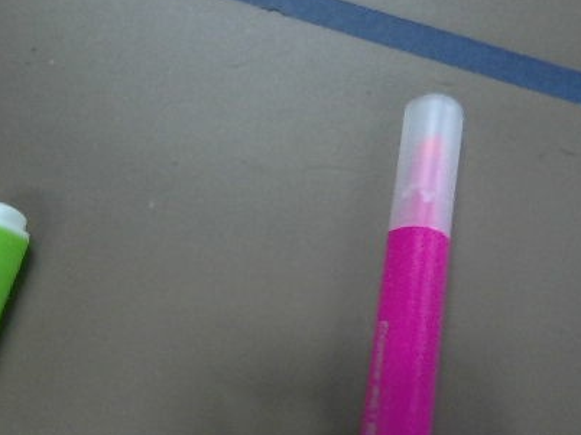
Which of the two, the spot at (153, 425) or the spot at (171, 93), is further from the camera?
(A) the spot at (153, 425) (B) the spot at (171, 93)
B
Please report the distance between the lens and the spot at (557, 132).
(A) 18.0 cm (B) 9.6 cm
A
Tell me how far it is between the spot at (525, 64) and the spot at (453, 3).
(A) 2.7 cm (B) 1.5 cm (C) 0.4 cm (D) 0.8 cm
A
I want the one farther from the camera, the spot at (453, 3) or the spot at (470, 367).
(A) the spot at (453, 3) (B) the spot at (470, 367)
A
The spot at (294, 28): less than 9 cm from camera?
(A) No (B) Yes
A
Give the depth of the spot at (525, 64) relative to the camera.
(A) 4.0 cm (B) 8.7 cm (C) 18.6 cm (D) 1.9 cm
C
